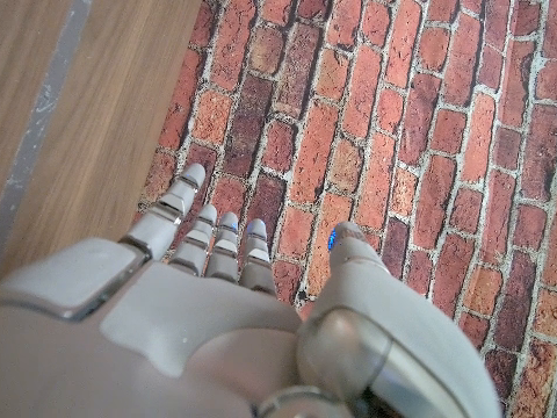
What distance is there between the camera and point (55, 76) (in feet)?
0.570

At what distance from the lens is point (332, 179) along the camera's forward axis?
0.513 m

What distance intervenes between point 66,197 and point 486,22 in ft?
2.731

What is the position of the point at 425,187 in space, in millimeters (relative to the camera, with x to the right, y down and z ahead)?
(293, -39, 567)

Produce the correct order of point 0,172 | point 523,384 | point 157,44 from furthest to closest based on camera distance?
point 523,384, point 157,44, point 0,172

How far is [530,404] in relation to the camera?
0.564 meters

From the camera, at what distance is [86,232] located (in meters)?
0.267

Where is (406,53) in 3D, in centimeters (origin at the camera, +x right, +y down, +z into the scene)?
(25.9, -29.4, 58.0)

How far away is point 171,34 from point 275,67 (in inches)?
7.93

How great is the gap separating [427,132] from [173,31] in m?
0.512

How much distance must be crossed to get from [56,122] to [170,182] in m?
0.258

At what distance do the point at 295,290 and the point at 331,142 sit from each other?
27.1 centimetres

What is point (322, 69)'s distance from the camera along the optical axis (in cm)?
52.4

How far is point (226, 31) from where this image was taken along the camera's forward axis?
0.492m

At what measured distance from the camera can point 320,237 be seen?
501 millimetres

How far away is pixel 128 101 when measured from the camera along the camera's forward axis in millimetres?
293

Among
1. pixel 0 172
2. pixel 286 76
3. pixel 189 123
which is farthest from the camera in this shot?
pixel 286 76

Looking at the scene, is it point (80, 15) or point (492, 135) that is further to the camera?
point (492, 135)

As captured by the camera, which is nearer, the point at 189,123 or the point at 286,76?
the point at 189,123

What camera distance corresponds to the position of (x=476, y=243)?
0.571 metres

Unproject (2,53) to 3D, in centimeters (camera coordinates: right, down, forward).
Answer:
(-15.9, -8.3, 13.3)

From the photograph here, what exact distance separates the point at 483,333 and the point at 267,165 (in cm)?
53.4

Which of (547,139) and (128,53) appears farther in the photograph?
(547,139)
